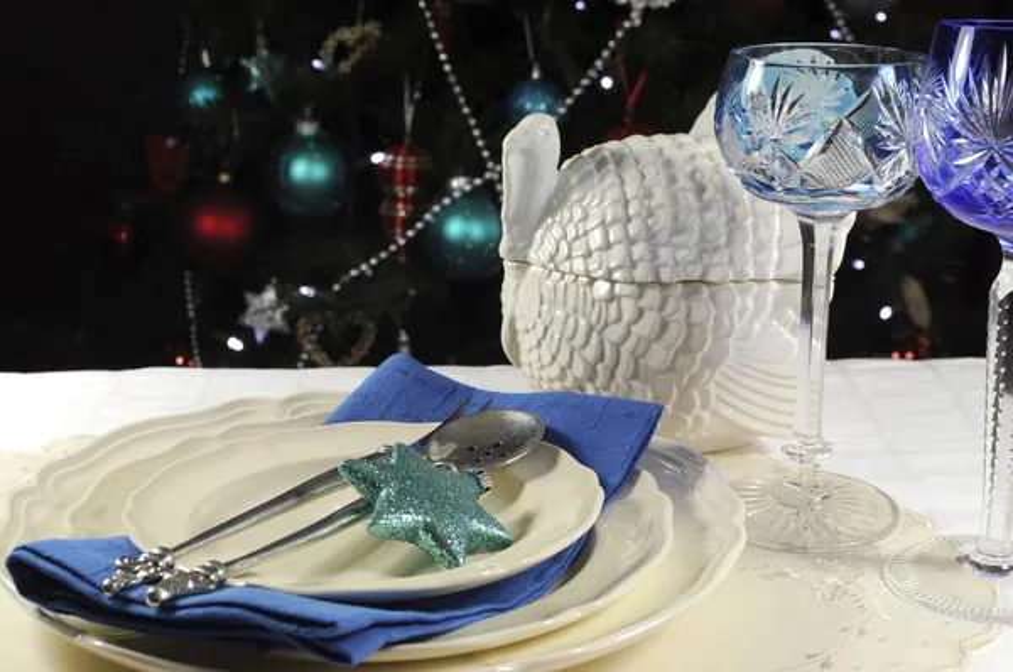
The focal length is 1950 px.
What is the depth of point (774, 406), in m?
0.901
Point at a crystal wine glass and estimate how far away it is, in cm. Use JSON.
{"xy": [821, 176], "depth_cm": 80.5}
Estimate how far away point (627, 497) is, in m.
0.780
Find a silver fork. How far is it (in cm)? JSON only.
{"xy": [240, 520], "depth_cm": 72.4}
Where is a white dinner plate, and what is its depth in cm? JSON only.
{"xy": [353, 547], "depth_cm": 73.2}
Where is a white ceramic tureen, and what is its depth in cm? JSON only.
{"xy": [652, 279], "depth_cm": 88.1}
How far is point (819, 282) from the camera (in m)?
0.836
